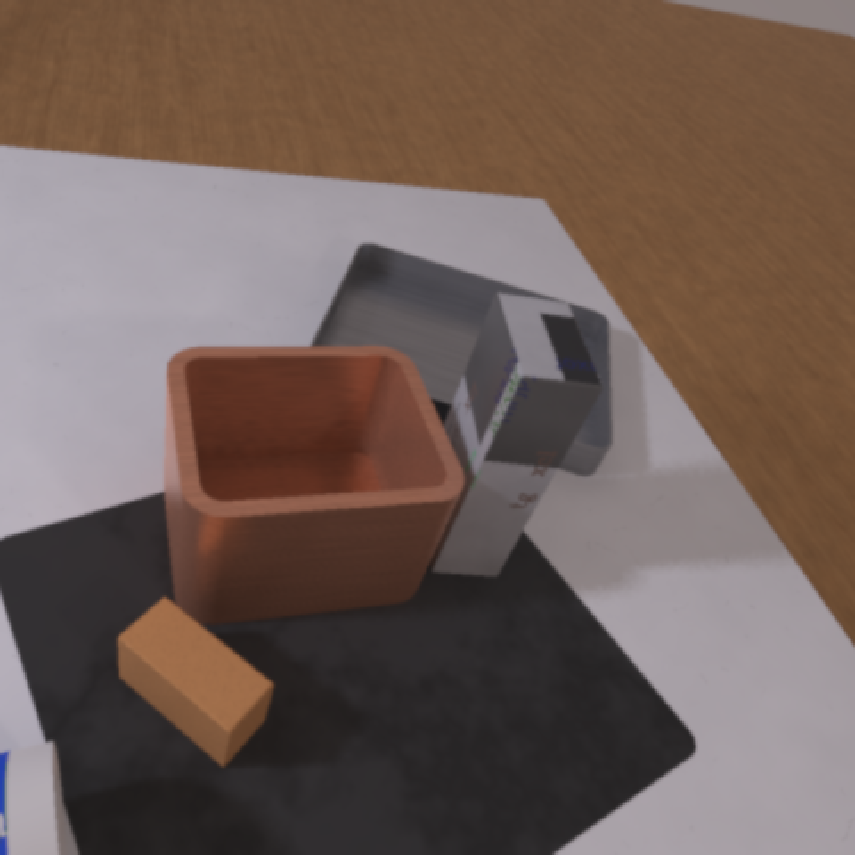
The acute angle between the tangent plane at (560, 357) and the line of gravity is 90 degrees.
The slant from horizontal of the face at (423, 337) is 0 degrees.
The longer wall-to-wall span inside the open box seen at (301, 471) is 12 cm.
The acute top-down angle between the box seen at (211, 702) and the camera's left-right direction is 31 degrees.
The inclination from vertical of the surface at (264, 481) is 90 degrees.
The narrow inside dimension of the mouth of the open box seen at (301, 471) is 10 cm.
